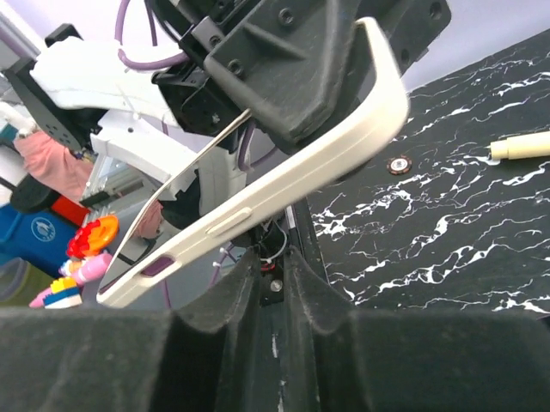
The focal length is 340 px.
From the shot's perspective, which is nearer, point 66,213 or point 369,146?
point 369,146

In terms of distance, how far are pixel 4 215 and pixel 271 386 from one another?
226.7 cm

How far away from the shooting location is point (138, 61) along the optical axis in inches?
11.61

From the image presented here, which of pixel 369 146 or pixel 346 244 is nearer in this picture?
pixel 369 146

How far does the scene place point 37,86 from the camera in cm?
35.9

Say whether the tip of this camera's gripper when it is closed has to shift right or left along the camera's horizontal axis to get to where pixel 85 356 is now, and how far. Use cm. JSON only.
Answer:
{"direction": "left", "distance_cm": 1.6}

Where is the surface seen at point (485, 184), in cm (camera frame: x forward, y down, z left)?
(47.6, -3.6, -29.9)

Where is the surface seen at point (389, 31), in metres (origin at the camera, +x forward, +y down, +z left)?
(0.136, -0.073, -0.047)

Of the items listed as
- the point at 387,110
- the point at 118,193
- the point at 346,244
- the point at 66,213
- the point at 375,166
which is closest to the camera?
the point at 387,110

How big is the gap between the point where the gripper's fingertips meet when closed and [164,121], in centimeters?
22.3

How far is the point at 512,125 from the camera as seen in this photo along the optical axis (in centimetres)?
51.6

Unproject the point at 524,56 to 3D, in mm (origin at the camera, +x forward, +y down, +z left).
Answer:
(594, -273, -444)

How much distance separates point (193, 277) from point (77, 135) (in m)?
0.311

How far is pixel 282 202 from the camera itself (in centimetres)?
9.3

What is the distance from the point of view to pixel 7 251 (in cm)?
185.0

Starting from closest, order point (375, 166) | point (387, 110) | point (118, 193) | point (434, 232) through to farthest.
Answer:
point (387, 110) < point (434, 232) < point (375, 166) < point (118, 193)

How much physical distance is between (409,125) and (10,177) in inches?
70.12

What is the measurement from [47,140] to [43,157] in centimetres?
6.2

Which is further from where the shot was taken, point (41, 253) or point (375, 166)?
point (41, 253)

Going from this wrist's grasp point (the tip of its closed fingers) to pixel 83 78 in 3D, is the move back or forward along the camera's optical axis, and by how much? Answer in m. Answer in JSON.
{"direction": "forward", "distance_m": 0.179}

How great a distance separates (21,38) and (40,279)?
1.695 m

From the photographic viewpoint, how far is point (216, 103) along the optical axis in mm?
260

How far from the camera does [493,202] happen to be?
454 millimetres

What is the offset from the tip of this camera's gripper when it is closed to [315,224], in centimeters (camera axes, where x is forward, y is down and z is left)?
(41.6, 0.5, -6.9)

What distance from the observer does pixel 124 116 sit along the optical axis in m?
0.426

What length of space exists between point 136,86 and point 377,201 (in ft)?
1.271

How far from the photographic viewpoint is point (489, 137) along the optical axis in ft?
1.706
